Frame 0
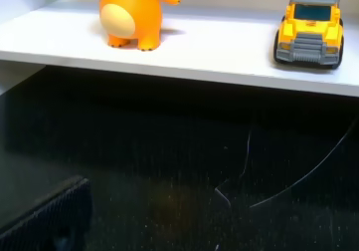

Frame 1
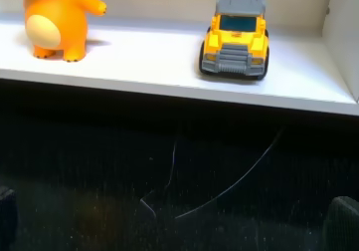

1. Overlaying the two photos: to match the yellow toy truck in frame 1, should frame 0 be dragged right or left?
Left
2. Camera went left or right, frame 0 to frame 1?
Right
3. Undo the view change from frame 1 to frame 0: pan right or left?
Right
